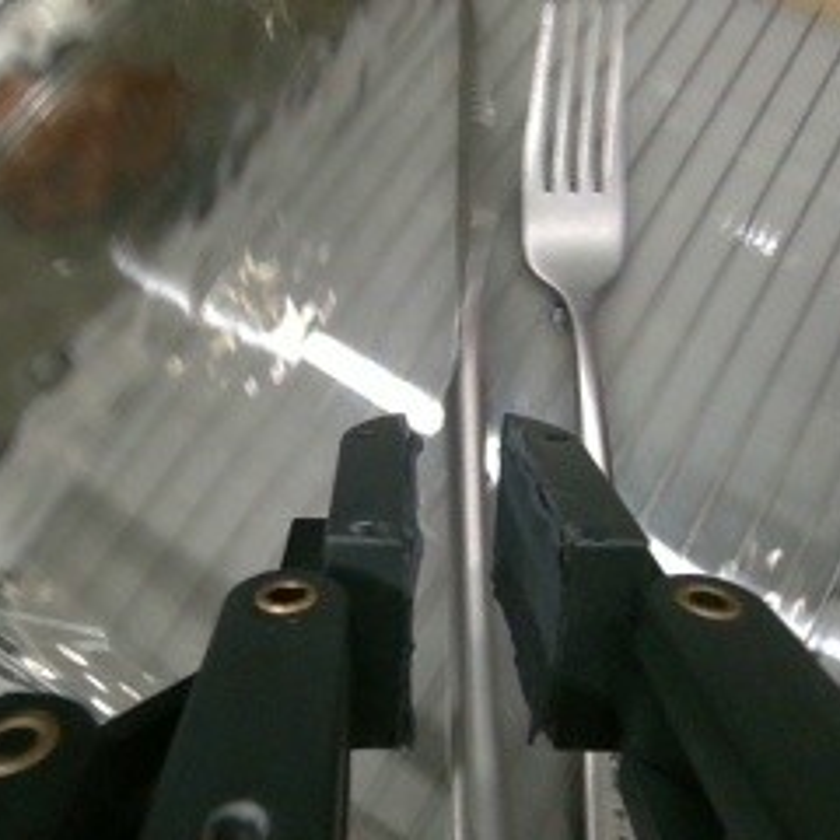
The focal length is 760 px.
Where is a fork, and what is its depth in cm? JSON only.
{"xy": [575, 106], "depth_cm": 19.8}
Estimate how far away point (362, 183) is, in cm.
19.5
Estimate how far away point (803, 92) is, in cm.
19.5
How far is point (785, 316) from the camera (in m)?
0.175
